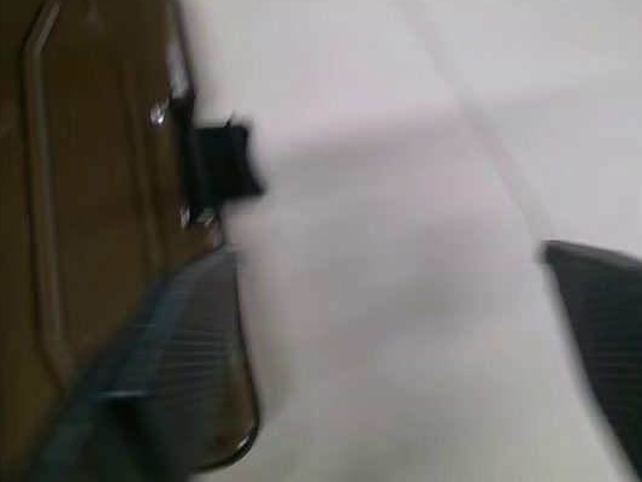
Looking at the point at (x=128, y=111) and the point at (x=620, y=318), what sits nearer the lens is the point at (x=620, y=318).
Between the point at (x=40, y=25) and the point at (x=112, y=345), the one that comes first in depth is the point at (x=112, y=345).
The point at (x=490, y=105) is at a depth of 9.2 in.
